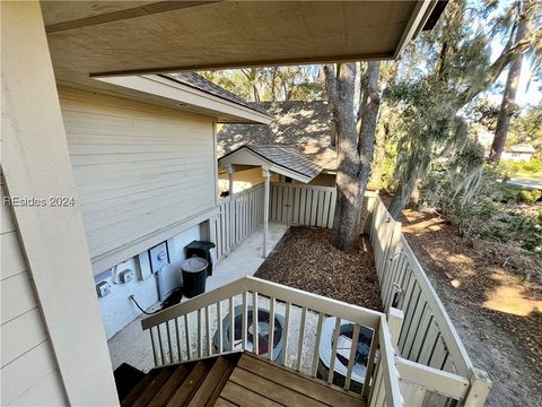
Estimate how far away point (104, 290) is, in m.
3.668
